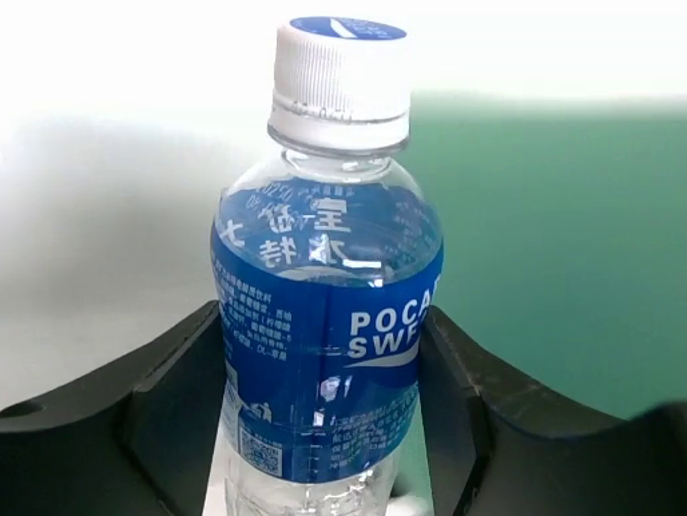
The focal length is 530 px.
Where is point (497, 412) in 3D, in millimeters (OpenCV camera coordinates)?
(21, 21, 72)

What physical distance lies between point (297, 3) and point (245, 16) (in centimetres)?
3.0

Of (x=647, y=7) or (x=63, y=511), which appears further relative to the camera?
(x=647, y=7)

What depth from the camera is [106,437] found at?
7.0 centimetres

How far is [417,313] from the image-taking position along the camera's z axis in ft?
0.401

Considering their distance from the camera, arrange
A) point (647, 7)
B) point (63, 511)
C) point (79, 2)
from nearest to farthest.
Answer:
point (63, 511) < point (79, 2) < point (647, 7)

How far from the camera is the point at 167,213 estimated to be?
0.276m

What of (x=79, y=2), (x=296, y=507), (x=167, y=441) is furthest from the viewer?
(x=79, y=2)

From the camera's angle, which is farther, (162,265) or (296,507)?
(162,265)

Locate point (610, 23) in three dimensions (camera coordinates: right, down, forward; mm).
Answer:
(203, -179, 397)

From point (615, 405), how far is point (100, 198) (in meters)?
0.308

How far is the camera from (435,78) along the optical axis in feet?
1.093

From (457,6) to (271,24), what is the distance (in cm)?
12.6

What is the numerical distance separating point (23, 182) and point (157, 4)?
104mm

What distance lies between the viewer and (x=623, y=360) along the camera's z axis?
0.314 metres

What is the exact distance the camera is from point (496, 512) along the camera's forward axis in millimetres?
68

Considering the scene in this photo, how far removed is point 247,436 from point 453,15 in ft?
0.951

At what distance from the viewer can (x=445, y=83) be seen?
33.9 cm

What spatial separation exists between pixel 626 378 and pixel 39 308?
32.7 centimetres

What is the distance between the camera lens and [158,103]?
259 mm

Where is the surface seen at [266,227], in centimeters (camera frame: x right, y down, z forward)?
(-1.6, -0.6, 11.3)

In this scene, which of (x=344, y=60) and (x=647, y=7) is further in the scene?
(x=647, y=7)

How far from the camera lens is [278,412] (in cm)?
12.7
